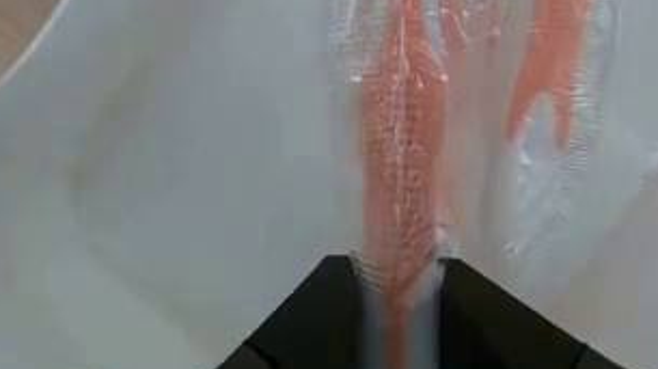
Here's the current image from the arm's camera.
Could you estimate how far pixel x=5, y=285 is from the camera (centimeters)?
16.7 cm

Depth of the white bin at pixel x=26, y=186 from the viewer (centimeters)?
17.4 cm

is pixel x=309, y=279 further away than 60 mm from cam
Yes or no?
yes

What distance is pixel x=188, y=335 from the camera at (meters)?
0.181 m

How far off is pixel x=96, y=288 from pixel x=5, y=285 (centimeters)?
2.1 cm

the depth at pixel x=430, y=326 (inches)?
3.9 in

